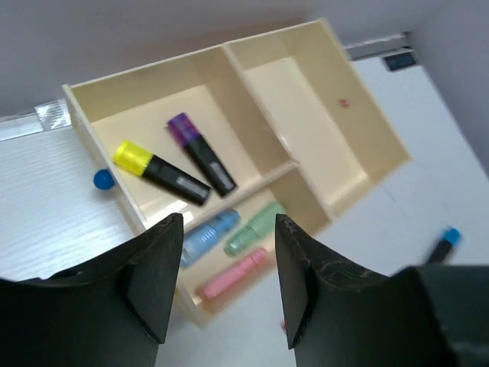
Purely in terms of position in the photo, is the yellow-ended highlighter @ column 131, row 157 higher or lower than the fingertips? Higher
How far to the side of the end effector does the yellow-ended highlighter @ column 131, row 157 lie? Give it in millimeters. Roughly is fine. Left by 102 millimetres
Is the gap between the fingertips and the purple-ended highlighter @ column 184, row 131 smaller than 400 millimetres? Yes
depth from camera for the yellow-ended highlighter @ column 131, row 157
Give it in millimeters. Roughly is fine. 299 millimetres
